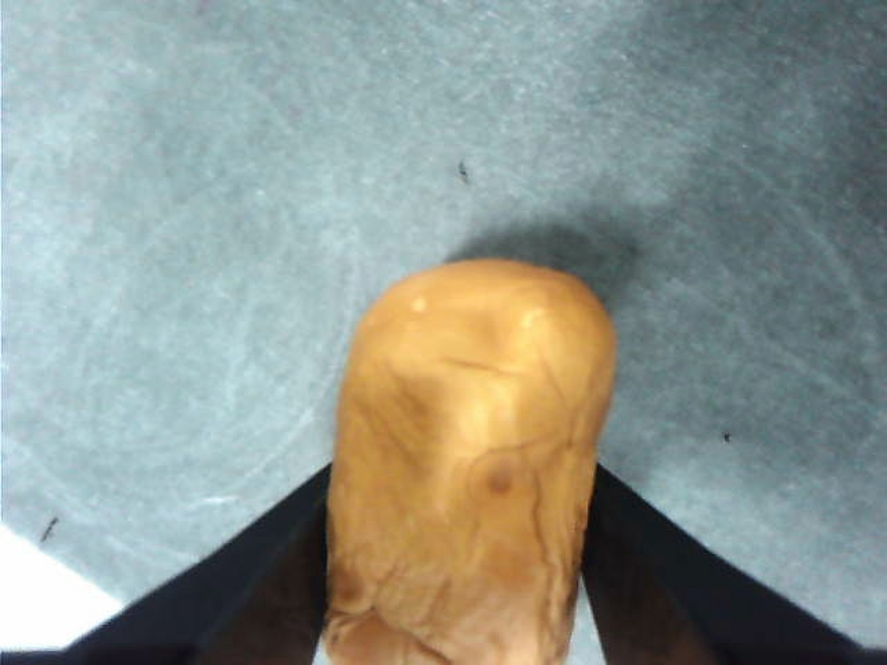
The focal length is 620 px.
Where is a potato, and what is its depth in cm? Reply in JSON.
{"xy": [471, 417], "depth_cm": 8.9}
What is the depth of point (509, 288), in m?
0.10
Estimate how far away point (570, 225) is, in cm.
13.1
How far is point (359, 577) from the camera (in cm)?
9.3
